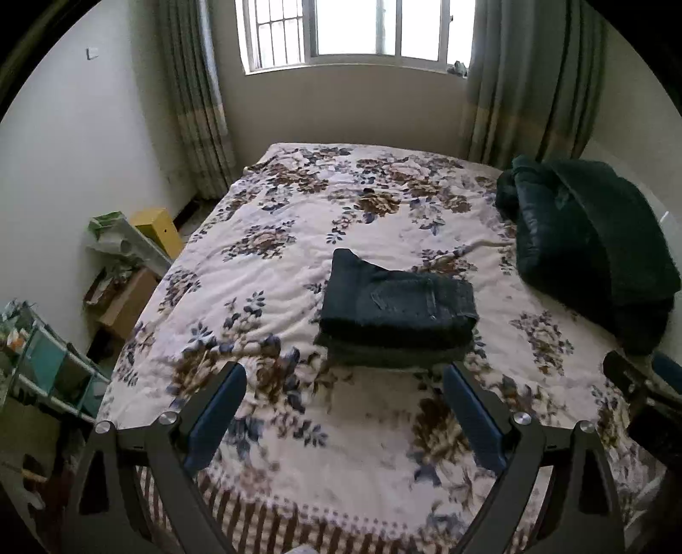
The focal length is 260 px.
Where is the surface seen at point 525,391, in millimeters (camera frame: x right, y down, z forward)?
(451, 255, 491)

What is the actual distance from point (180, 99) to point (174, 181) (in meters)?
0.653

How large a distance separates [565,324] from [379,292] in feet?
2.118

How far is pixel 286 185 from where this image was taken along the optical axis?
1046 mm

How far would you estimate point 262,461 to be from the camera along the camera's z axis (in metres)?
0.416

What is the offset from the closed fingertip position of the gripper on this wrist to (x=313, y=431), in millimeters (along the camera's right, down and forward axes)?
(-58, 250, 333)

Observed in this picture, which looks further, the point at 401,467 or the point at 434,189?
the point at 434,189

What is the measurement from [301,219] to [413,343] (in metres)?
0.608

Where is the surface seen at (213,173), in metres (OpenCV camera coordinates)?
(-0.991, -0.882, 1.693)

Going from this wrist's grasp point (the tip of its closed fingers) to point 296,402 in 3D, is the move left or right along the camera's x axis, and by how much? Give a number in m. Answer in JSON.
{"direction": "left", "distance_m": 0.096}

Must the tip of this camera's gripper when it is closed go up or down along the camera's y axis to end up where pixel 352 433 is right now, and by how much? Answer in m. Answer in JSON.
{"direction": "down", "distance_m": 0.252}

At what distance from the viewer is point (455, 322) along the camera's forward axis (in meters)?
0.452

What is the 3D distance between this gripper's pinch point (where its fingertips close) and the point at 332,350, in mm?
381

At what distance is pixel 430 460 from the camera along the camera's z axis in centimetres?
41.5

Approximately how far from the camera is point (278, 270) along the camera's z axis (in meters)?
0.737

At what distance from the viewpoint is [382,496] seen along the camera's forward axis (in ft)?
1.222

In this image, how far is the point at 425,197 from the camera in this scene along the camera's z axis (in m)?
0.973

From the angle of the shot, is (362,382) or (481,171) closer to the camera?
(362,382)

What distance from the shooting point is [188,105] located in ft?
4.012

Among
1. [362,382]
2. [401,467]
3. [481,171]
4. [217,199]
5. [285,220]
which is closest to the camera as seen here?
[401,467]

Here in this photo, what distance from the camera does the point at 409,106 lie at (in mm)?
1268

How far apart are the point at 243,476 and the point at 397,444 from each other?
0.314 meters

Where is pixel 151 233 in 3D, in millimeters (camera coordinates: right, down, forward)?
(-1137, -327, 1229)

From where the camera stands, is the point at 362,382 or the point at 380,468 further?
the point at 362,382

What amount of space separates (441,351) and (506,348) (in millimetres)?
252

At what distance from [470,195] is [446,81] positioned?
2.661ft

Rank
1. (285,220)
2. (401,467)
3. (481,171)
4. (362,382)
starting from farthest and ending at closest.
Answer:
1. (481,171)
2. (285,220)
3. (362,382)
4. (401,467)
